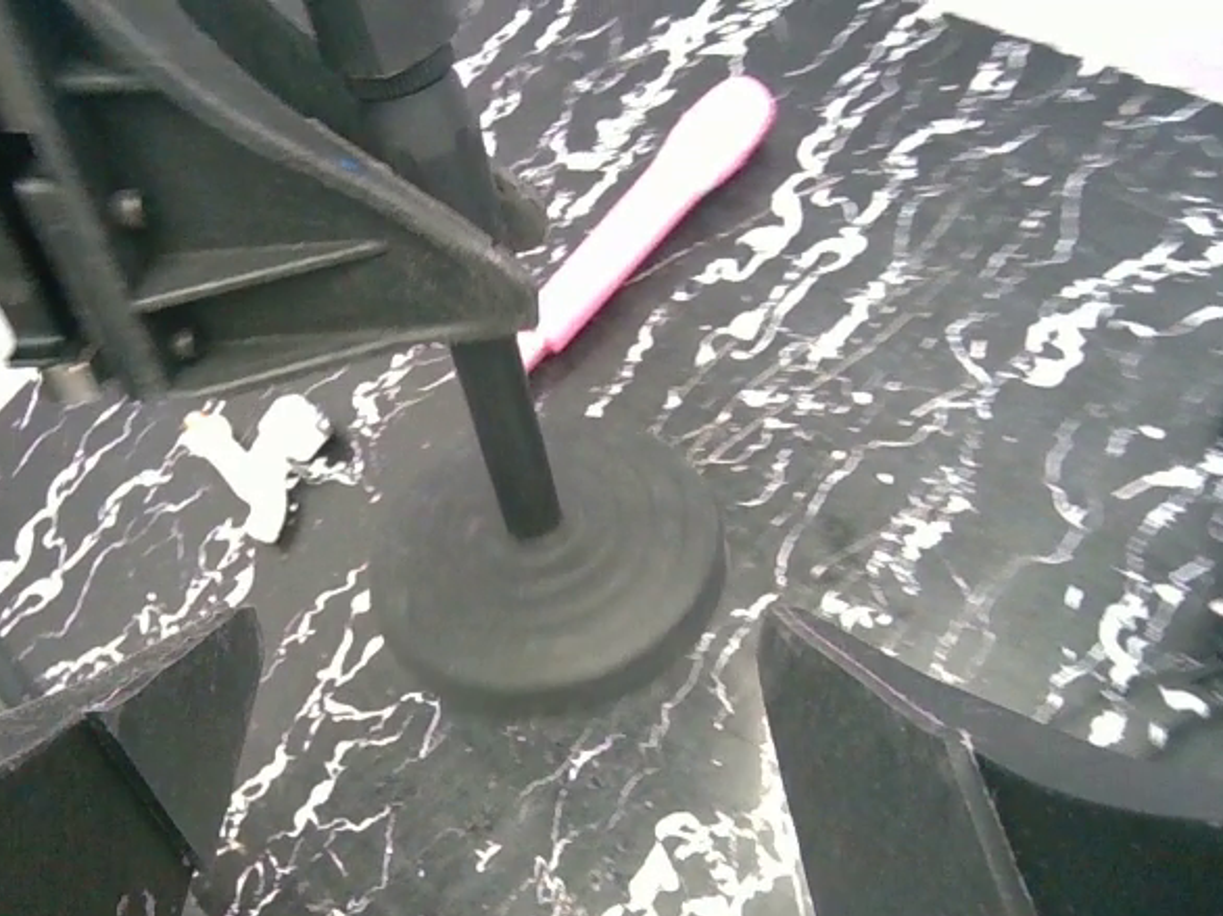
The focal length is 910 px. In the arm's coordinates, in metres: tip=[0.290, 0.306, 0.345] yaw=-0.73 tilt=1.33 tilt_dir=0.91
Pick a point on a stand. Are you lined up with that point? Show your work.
Stand: at (552, 562)
Spot straight below the gripper: (708, 826)
Error right in the image: about -0.016 m
Error up in the image: about 0.051 m
Image right, in the arm's axes = (cos(yaw), sin(yaw)) = (cos(-0.73), sin(-0.73)) = (0.745, -0.667)
Image up, in the arm's axes = (-sin(yaw), cos(yaw)) = (0.667, 0.745)
Move = error right * image right + error up * image up = -0.016 * (0.745, -0.667) + 0.051 * (0.667, 0.745) = (0.022, 0.049) m
New position = tip + move = (0.290, 0.306) + (0.022, 0.049) = (0.312, 0.355) m
Length of the move = sqrt(0.022^2 + 0.049^2) = 0.054 m
Lined up (within 0.02 m)? 0.054 >= 0.02, so no
